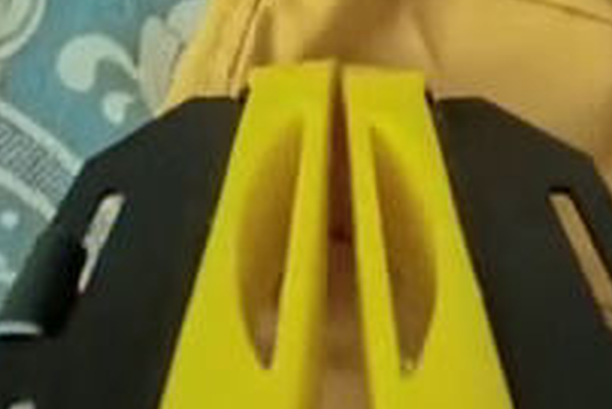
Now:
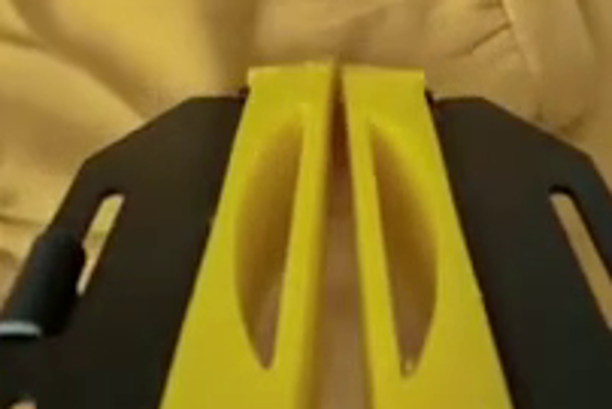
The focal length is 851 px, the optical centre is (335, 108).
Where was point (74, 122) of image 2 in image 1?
hidden
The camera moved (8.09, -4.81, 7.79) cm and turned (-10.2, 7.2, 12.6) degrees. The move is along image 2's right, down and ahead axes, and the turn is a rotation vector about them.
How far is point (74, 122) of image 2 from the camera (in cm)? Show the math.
In image 1: hidden, so can't triangulate
Depth by eye ≈ 20.7 cm
